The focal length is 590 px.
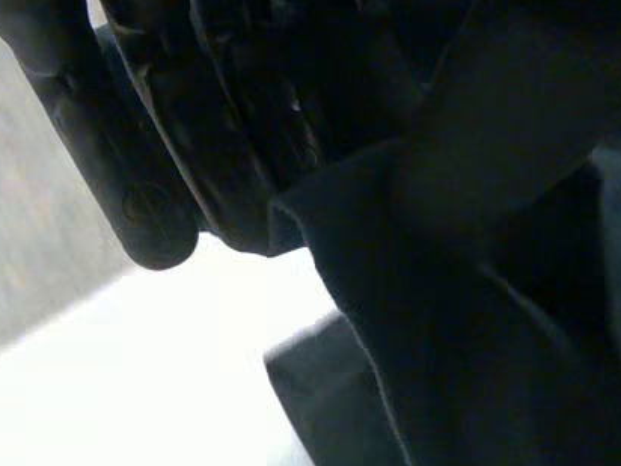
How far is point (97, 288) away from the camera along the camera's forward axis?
2.221 feet

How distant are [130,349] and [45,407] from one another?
83 millimetres

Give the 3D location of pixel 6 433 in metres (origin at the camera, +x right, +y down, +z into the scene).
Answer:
(-0.251, 0.166, 0.482)

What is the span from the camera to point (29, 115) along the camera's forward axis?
2.003 ft

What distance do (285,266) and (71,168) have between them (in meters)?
0.266

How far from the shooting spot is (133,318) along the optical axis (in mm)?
581

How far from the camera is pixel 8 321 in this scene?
64.2 centimetres

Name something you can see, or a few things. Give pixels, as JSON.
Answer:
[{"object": "shorts", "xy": [558, 389]}]

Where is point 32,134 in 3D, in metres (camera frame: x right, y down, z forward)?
(-0.287, -0.101, 0.615)

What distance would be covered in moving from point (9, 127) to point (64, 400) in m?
0.289

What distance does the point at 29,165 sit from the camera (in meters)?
0.620

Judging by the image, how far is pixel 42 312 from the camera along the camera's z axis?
0.656m

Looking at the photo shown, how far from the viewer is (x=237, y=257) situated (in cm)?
61.1

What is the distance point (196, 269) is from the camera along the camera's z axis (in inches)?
24.48
